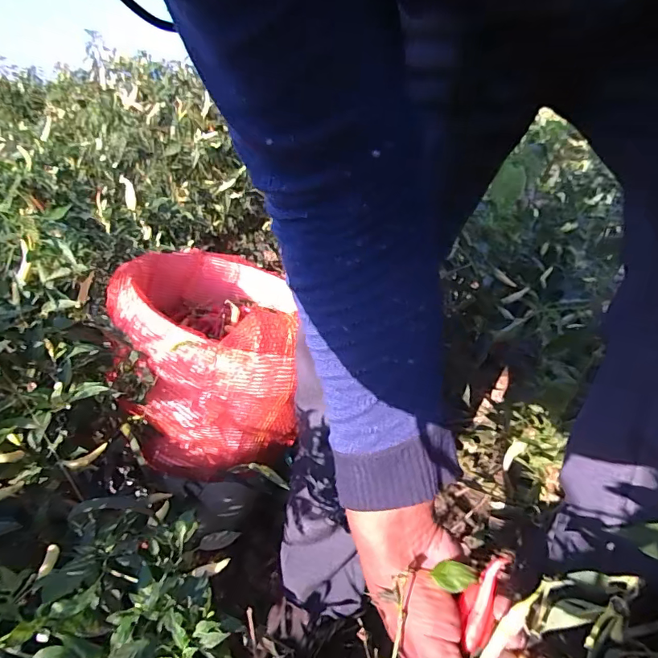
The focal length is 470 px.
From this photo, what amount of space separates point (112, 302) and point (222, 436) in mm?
222

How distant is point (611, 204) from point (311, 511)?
2.656 feet

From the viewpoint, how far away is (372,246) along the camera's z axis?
278 mm

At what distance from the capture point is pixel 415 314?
29.7cm

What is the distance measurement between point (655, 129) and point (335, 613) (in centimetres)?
60.5

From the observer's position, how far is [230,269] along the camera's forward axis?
791 mm

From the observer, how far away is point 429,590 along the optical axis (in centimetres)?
30.6

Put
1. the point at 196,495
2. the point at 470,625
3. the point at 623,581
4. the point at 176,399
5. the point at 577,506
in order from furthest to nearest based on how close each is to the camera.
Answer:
the point at 196,495 > the point at 176,399 > the point at 577,506 > the point at 470,625 > the point at 623,581

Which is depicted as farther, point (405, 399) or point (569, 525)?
point (569, 525)

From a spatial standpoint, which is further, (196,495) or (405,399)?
(196,495)

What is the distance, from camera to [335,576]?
1.979 feet

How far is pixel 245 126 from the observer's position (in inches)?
9.40

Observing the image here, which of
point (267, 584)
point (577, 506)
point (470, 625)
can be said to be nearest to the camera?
point (470, 625)

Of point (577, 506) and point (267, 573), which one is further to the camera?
point (267, 573)

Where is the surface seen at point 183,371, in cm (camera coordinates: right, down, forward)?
(-16.8, 4.8, 52.4)

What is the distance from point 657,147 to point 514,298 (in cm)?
46.4

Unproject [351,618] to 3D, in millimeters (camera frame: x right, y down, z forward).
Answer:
(31, 395, 616)

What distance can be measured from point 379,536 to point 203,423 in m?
0.29

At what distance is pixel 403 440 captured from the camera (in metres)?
0.31

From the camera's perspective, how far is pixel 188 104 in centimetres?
115.3

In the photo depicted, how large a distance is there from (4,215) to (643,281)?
62.3 cm

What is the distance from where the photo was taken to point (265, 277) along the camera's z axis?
2.749 feet

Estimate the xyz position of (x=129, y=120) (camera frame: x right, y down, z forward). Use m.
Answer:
(-0.457, -0.475, 1.065)
